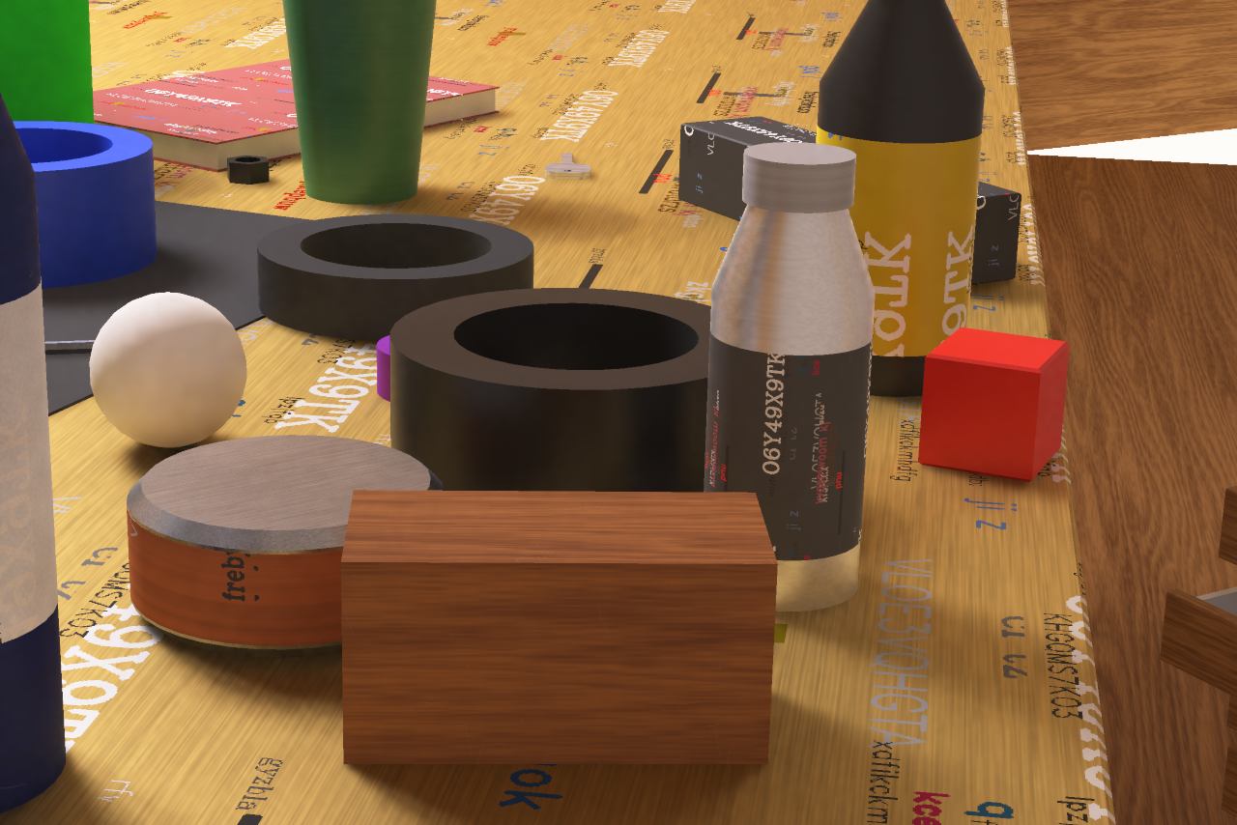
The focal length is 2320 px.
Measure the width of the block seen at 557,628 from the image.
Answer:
6.8 cm, roughly.
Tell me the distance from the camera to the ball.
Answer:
Approximately 72.8 cm.
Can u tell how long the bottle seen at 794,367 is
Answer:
12.8 cm, roughly.
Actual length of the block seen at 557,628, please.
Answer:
Approximately 9.9 cm.
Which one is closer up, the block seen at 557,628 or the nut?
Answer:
The block sits closer.
